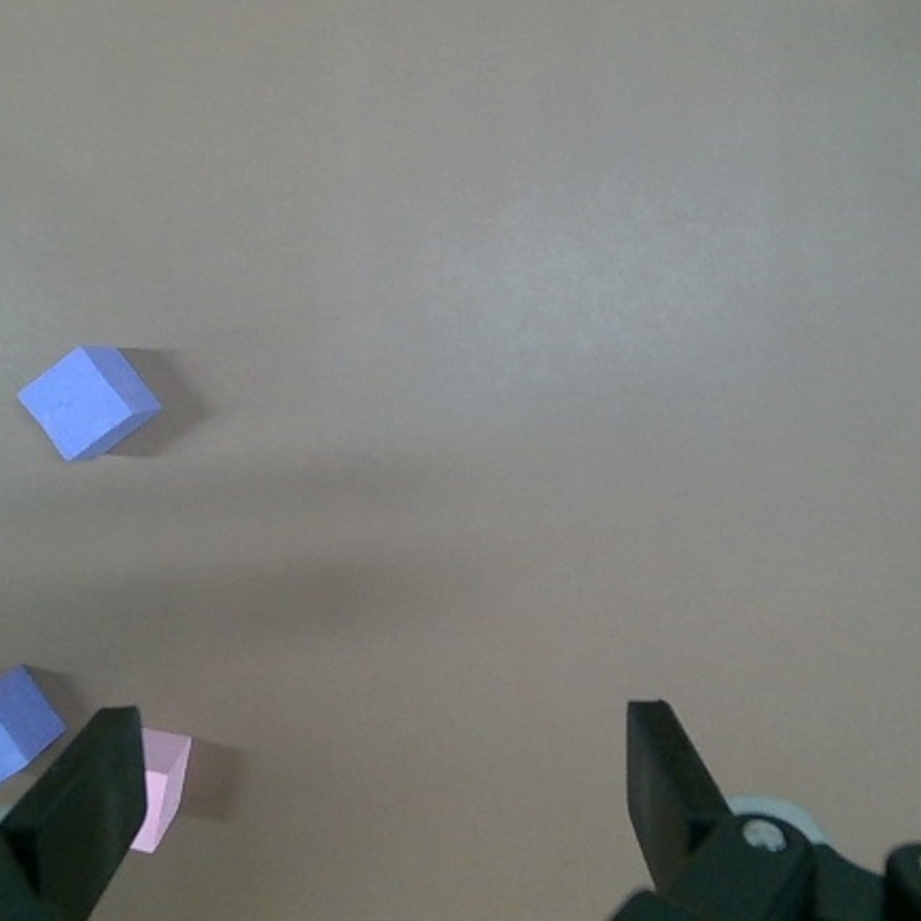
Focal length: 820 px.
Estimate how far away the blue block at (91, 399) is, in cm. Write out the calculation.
True span ≈ 7.2 cm
Edge pixels: (47, 433), (132, 369)
Span in the image = √((132 − 47)² + (433 − 369)²) = 106 px
Depth = focal length × true span / span in the image = 820 × 7.2 / 106 = 55.7 cm
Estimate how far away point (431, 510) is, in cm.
62.0
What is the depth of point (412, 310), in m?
0.609
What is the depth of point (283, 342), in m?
0.614
